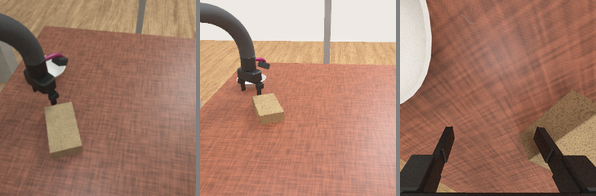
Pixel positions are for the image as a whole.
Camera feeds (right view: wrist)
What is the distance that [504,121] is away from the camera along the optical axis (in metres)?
0.135

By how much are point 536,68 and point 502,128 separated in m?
0.084

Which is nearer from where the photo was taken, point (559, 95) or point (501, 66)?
point (501, 66)

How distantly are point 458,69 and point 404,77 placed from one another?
0.047 metres

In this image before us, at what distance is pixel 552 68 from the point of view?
108 mm

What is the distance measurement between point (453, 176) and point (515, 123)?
6.62 inches

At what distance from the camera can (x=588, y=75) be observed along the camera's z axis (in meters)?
0.116

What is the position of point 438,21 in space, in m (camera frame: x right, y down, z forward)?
(-0.048, -0.061, 0.077)

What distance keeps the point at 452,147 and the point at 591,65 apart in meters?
0.196

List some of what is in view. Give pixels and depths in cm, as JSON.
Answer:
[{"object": "box", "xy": [578, 133], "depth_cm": 10.2}]

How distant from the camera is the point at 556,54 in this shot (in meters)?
0.102

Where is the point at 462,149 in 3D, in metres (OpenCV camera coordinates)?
(-0.055, 0.079, 0.154)

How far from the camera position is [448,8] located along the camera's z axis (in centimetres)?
7.4

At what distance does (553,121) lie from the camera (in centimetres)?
11.9

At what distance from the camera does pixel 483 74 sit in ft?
0.335

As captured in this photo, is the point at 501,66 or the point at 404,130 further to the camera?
the point at 404,130

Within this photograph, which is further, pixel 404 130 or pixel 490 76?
pixel 404 130

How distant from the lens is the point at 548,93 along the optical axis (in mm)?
122
